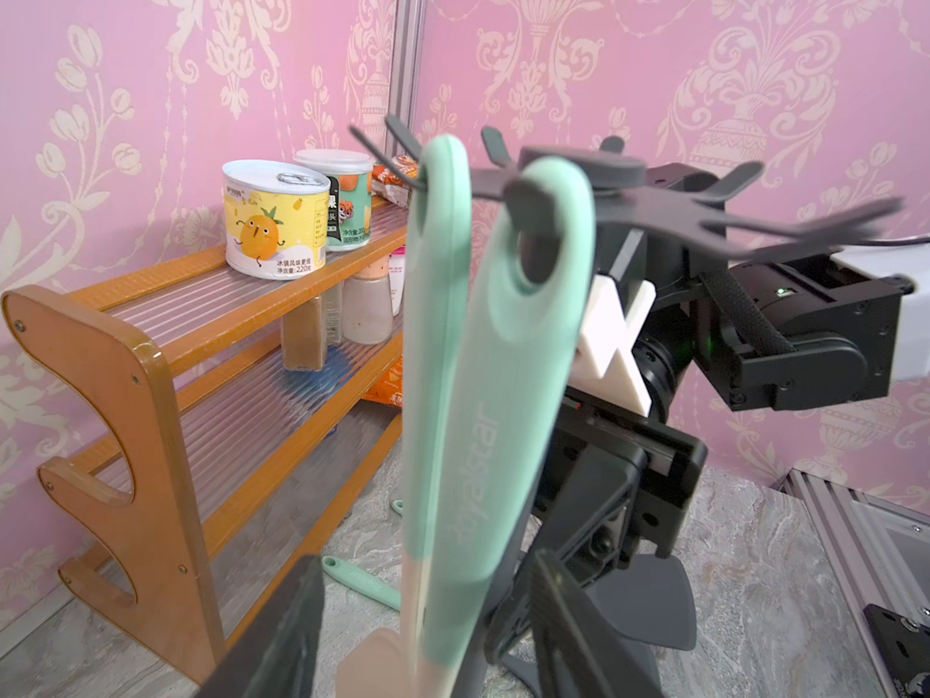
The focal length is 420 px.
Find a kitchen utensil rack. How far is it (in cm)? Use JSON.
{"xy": [149, 471], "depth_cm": 22.4}
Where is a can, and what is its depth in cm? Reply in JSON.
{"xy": [277, 195], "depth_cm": 27.7}
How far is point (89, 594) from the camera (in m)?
0.364
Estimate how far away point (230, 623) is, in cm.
37.7
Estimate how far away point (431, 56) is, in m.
0.652
